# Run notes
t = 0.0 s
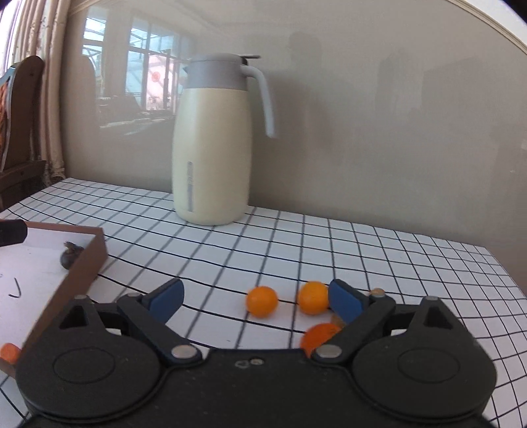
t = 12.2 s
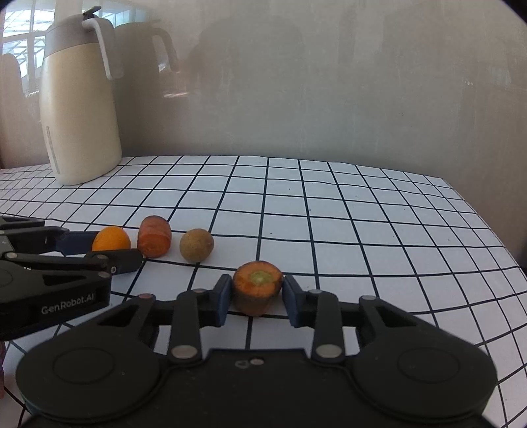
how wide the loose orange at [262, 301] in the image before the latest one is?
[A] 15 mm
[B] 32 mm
B
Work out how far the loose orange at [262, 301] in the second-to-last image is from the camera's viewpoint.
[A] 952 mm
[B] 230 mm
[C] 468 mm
B
